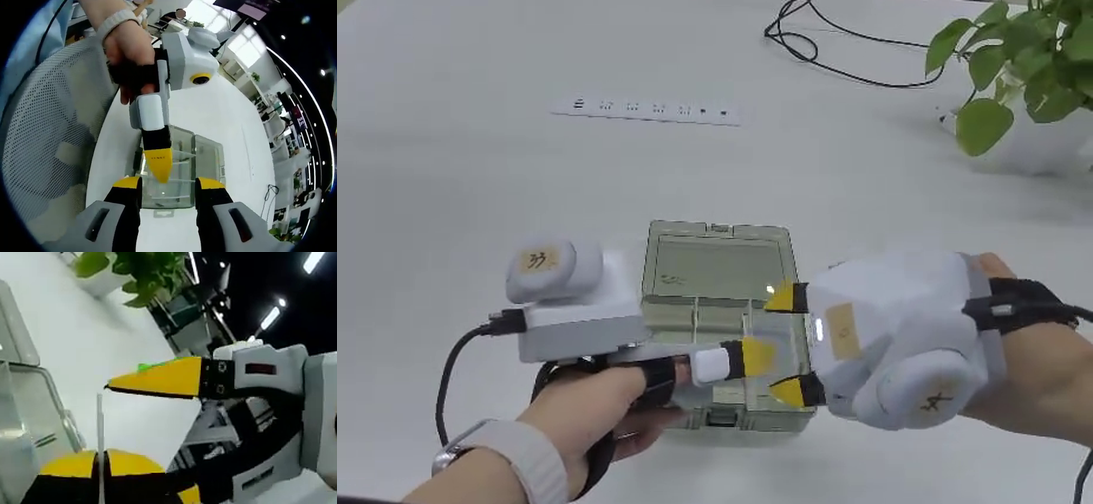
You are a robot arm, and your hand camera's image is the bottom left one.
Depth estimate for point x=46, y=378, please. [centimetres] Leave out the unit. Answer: 18.0
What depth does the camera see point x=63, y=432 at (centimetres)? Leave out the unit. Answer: 17.5
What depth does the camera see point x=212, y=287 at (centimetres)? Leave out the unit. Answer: 209.9
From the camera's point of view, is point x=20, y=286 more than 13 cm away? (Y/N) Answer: Y
